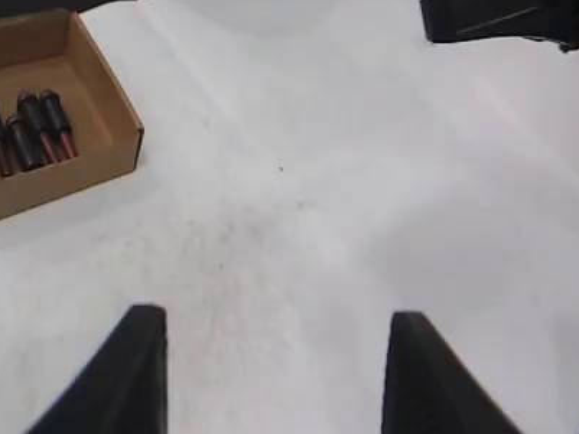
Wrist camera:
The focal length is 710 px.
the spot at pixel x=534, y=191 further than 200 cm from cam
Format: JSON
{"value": false}
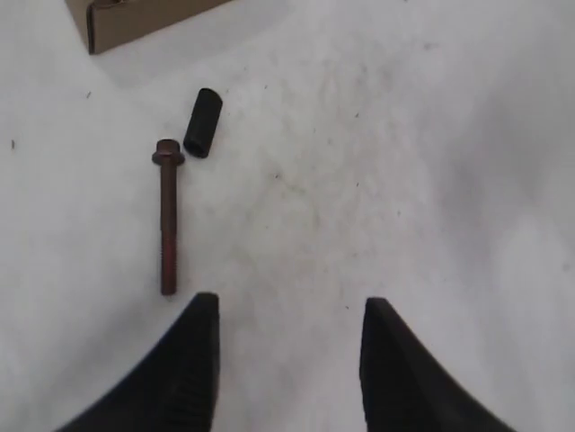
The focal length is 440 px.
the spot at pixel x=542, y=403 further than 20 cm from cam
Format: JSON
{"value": true}
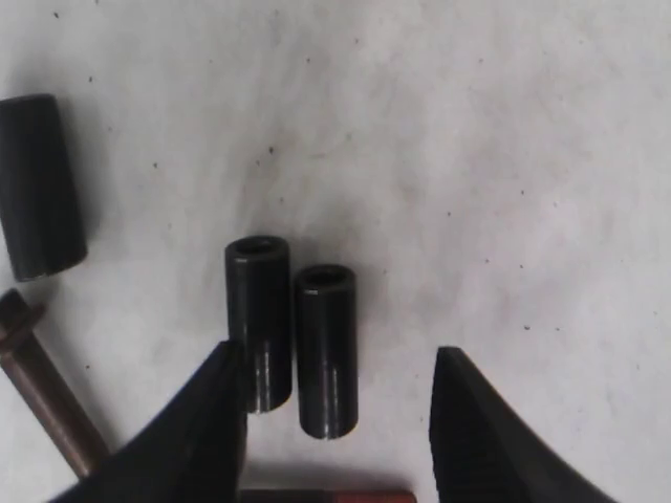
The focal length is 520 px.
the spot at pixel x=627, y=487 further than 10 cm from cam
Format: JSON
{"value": true}
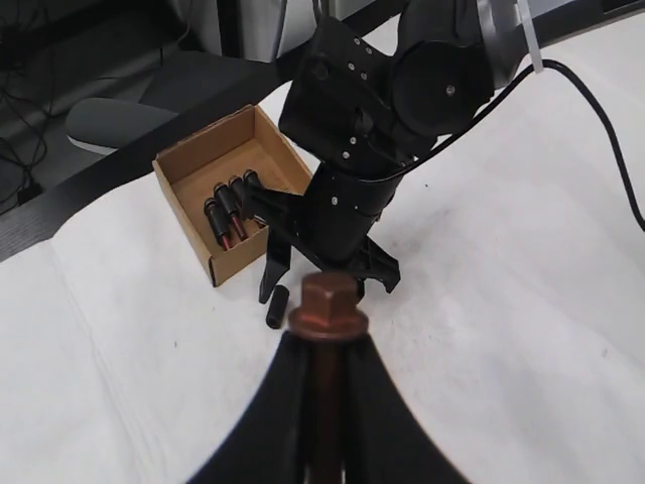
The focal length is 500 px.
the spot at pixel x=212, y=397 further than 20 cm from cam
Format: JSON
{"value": true}
